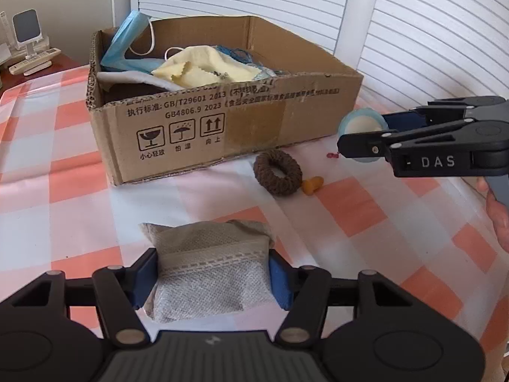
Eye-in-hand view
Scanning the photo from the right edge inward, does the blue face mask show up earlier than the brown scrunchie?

no

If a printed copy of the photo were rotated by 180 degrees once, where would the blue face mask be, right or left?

right

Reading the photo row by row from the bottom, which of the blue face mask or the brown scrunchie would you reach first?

the brown scrunchie

